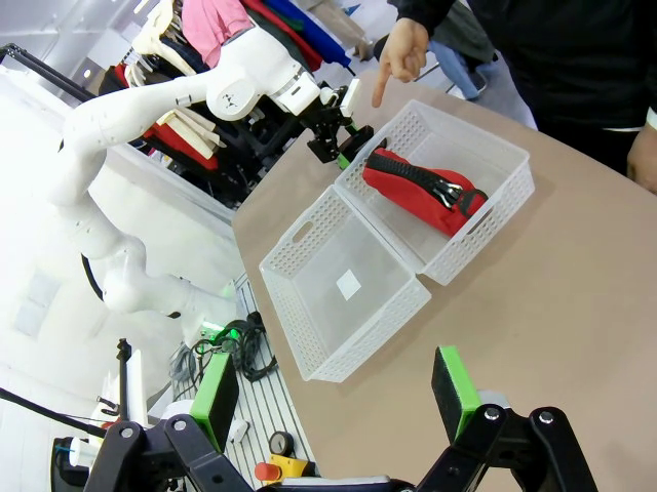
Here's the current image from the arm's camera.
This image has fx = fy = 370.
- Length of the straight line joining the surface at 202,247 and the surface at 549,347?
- It's about 197.7 centimetres.
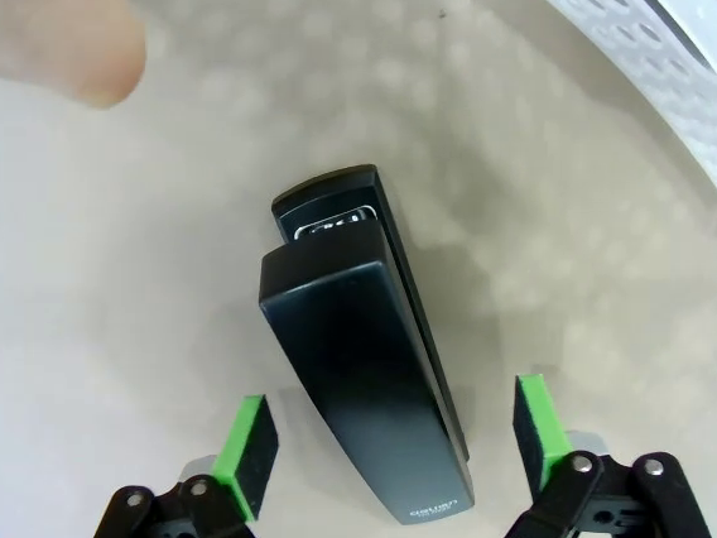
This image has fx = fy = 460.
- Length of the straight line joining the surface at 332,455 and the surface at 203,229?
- It's about 10.1 centimetres.
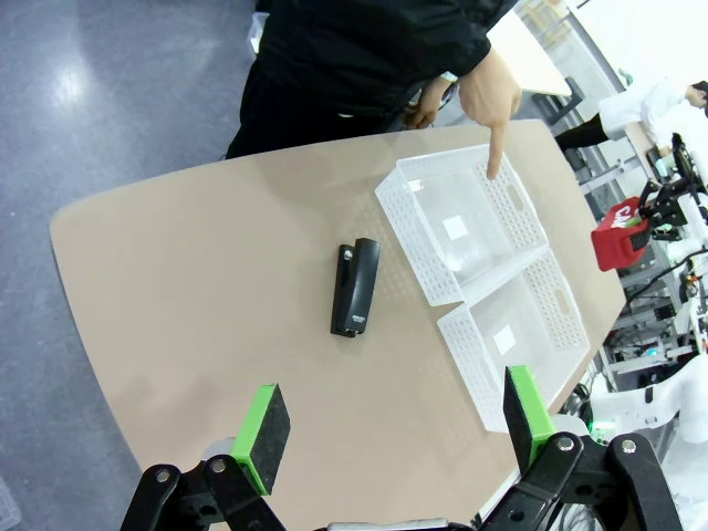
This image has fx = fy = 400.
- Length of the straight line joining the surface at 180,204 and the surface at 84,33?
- It's about 163.3 centimetres.
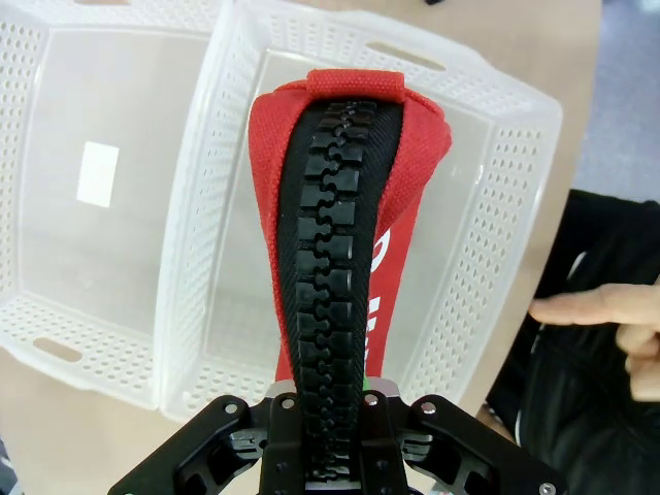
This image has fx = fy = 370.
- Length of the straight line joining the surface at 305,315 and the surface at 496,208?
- It's about 21.3 centimetres.
